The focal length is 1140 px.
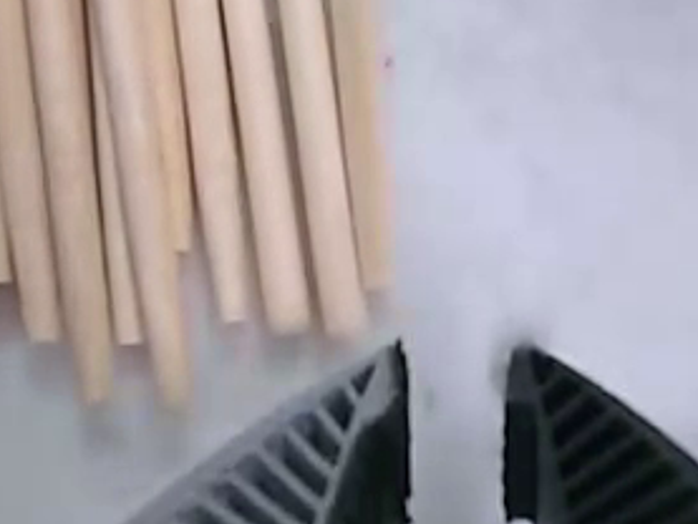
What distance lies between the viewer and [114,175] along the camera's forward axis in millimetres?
165

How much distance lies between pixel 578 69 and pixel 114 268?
7.1 cm

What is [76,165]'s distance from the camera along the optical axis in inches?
6.45

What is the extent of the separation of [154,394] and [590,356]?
0.064 m

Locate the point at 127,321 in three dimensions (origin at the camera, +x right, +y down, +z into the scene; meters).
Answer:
(-0.031, 0.008, 0.168)

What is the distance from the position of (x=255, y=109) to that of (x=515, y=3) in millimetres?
39

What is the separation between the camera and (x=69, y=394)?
0.178 m

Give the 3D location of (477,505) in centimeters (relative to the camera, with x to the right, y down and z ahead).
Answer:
(1.8, 3.4, 16.4)

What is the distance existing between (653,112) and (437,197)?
32 millimetres

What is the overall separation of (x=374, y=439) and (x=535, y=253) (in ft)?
0.145

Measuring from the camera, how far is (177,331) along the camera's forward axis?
0.542 feet

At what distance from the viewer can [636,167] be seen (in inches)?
6.08

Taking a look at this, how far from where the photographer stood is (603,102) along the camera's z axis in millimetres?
155

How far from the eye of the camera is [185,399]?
0.170 meters

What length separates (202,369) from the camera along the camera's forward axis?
0.172 metres

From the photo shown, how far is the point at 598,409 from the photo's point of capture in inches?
4.83

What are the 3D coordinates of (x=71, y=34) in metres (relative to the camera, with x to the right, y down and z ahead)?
(-0.039, -0.032, 0.163)

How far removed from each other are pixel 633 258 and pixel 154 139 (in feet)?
0.225
